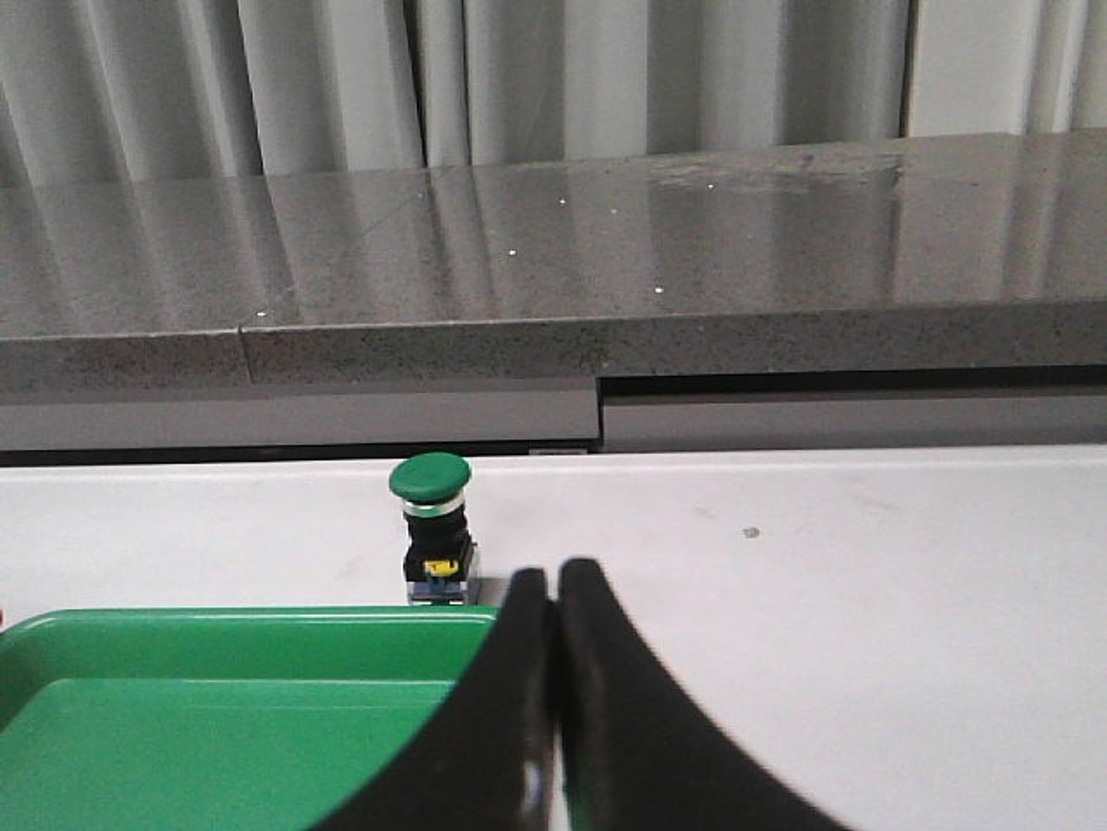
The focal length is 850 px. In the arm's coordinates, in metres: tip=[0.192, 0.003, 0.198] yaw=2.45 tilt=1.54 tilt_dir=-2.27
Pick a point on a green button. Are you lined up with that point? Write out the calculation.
Green button: at (424, 480)
Where the gripper would land if it went straight down: below the image
Error right in the image ≈ -0.068 m
Error up in the image ≈ 0.255 m
Image right, in the arm's axes = (cos(yaw), sin(yaw)) = (cos(2.45), sin(2.45)) = (-0.770, 0.638)
Image up, in the arm's axes = (-sin(yaw), cos(yaw)) = (-0.638, -0.770)
Move = error right · image right + error up · image up = -0.068 · (-0.770, 0.638) + 0.255 · (-0.638, -0.770) = (-0.110, -0.240) m
Goal = tip + move = (0.192, 0.003) + (-0.110, -0.240) = (0.082, -0.237) m
Length of the move = √((-0.110)² + (-0.240)²) = 0.264 m
Lined up (within 0.02 m)? 0.264 ≥ 0.02, so no
